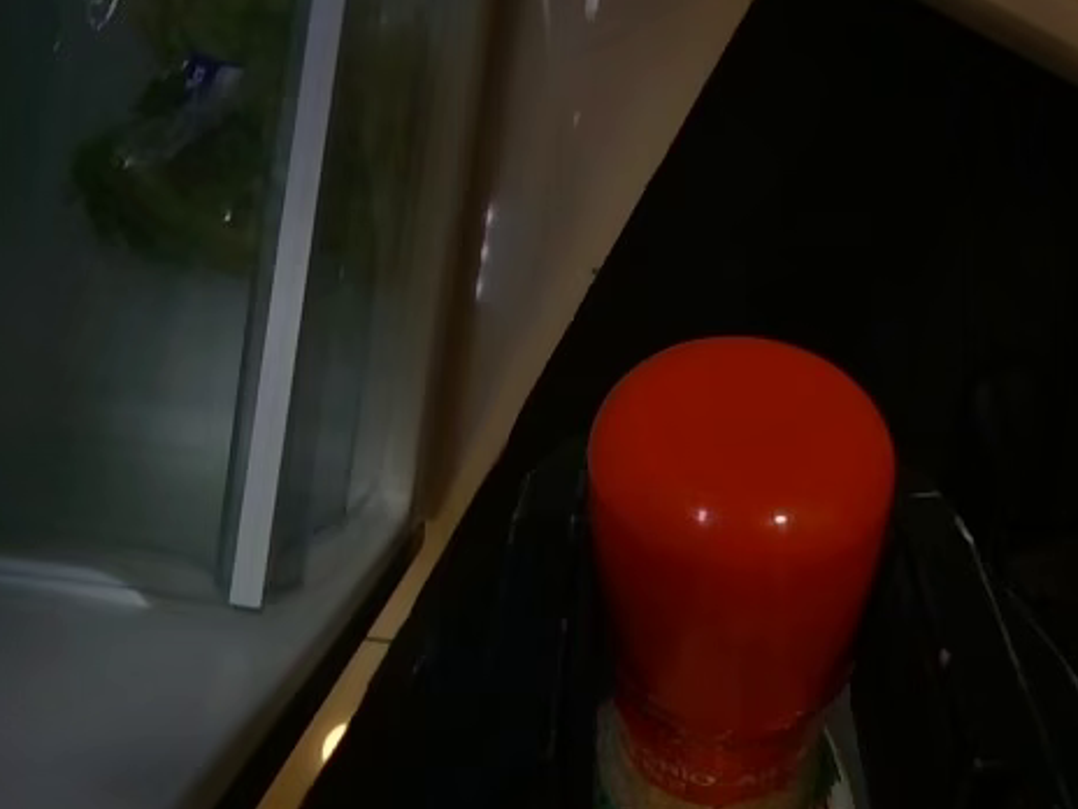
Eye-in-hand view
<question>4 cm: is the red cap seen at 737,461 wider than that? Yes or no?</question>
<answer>No</answer>
